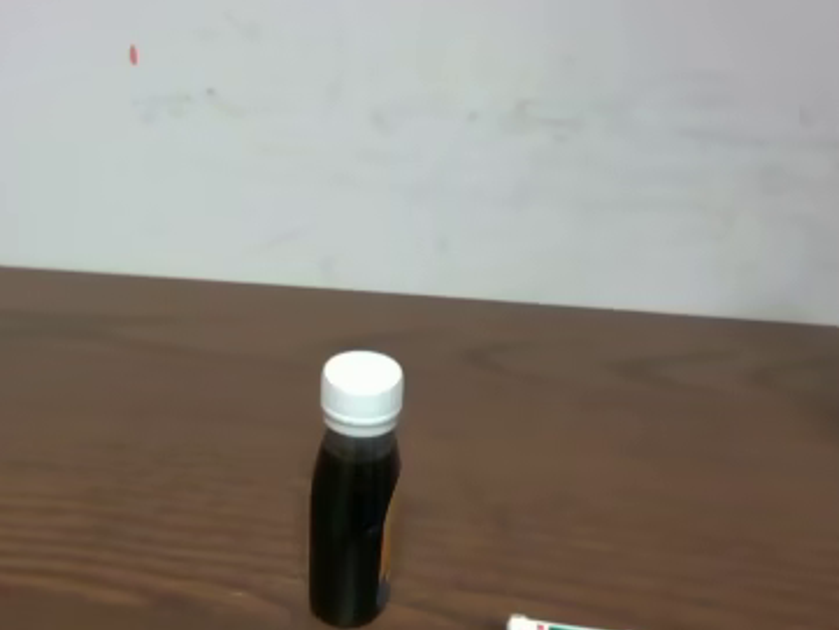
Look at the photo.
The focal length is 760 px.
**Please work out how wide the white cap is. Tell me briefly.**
Approximately 2.8 centimetres.

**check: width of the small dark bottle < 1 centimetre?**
no

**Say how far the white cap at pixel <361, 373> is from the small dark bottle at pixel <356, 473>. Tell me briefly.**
Approximately 3.8 centimetres.

